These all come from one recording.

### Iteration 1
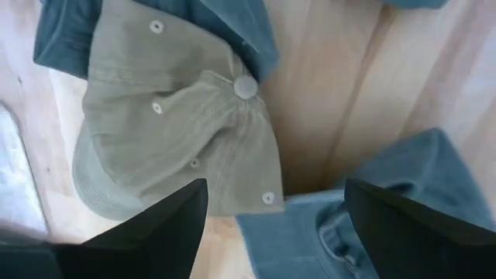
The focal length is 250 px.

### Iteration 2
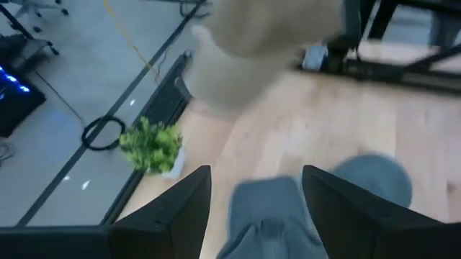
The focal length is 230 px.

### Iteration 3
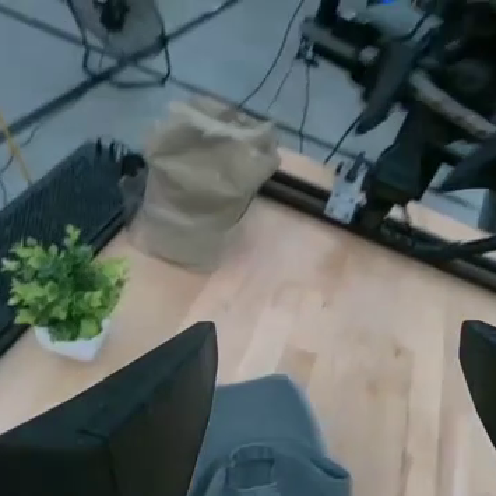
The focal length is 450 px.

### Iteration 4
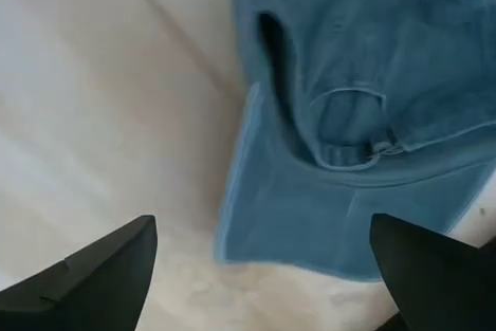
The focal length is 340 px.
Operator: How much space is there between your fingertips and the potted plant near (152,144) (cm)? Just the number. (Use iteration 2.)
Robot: 37.6
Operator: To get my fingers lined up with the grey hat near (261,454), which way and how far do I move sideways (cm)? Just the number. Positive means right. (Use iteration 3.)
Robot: -4.4
